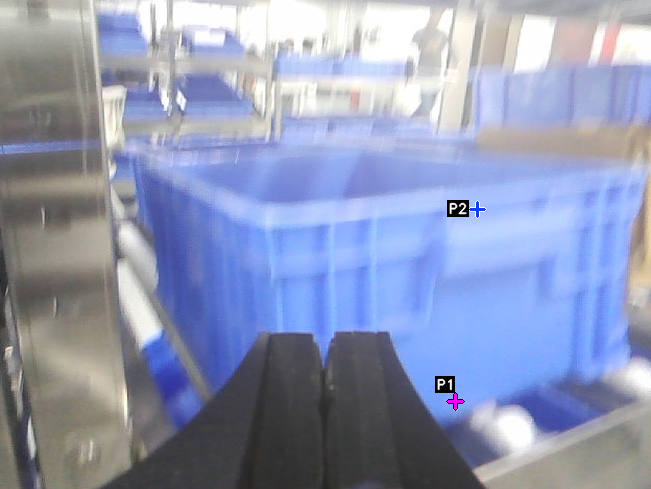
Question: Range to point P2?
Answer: Roughly 0.330 meters.

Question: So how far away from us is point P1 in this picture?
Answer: Roughly 0.371 meters.

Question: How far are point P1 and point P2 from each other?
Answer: Roughly 0.137 meters.

